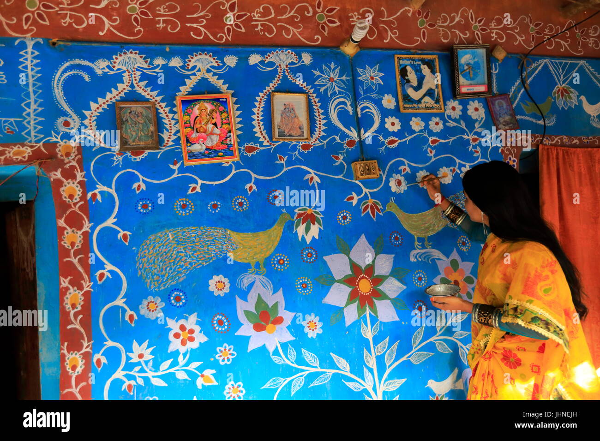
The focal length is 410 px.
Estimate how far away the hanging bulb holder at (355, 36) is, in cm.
201.2
